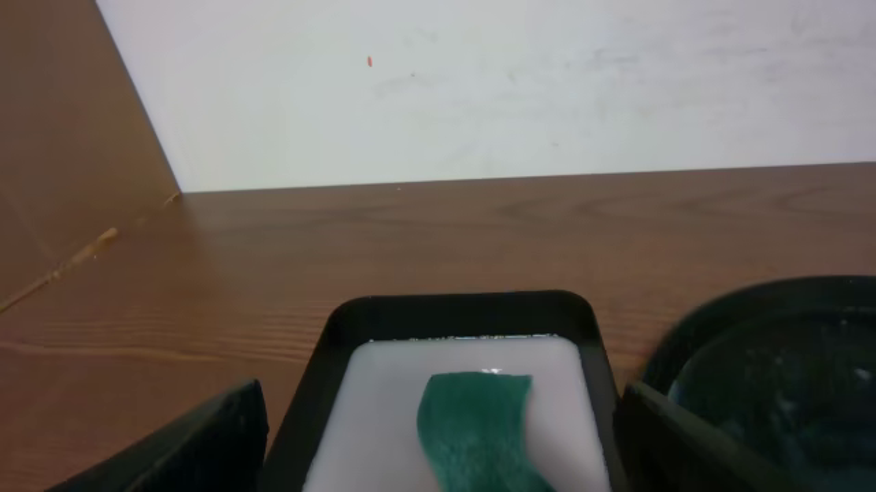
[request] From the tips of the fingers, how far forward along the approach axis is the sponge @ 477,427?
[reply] 10.7 centimeters ahead.
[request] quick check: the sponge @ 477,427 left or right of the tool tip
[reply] It's right for the sponge @ 477,427.
